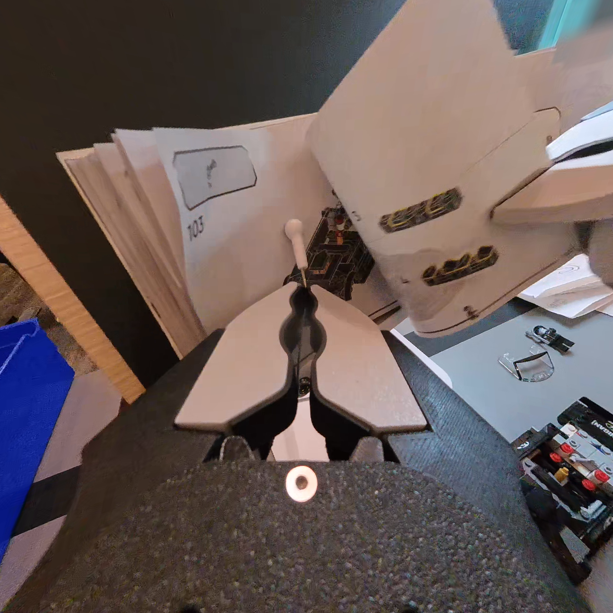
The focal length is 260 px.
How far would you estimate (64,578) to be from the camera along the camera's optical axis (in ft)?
0.125

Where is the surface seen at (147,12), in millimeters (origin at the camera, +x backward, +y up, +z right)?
(-89, 101, -55)

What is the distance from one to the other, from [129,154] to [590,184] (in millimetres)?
155

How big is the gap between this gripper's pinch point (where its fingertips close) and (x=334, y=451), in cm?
19.7

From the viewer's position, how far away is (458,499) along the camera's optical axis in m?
0.048

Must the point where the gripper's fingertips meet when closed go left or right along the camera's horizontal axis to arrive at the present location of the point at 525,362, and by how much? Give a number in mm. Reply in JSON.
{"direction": "right", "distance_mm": 277}

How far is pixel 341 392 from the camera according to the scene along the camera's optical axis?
7.2 cm

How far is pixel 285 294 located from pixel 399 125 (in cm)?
7.7

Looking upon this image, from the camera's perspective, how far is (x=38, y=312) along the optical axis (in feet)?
6.036

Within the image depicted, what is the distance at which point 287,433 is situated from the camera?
28.7cm

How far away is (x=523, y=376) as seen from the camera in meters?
0.310

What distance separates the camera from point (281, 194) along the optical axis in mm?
116

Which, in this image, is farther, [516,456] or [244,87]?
[516,456]

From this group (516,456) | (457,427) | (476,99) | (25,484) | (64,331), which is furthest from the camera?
(64,331)

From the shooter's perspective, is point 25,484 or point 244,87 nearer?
point 244,87

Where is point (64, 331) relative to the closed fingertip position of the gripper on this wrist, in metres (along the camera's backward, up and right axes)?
(-1.472, -0.165, -1.520)

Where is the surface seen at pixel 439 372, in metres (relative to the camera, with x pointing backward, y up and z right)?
(-0.323, -0.083, 0.167)

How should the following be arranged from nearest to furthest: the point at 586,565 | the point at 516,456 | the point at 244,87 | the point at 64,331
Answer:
the point at 244,87 → the point at 586,565 → the point at 516,456 → the point at 64,331

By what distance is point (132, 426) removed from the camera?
0.062 metres

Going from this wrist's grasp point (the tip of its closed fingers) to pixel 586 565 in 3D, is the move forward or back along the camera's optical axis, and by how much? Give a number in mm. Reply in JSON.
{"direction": "forward", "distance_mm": 33}

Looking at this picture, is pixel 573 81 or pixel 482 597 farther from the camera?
pixel 573 81

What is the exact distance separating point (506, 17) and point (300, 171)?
1.254 ft

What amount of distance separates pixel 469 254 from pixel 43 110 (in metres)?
0.165

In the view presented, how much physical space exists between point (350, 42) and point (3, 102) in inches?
5.71

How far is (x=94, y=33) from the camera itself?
0.082m

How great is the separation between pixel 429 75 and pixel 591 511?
1.063 feet

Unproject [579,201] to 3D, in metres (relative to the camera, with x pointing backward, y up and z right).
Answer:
(-0.088, 0.036, 0.093)
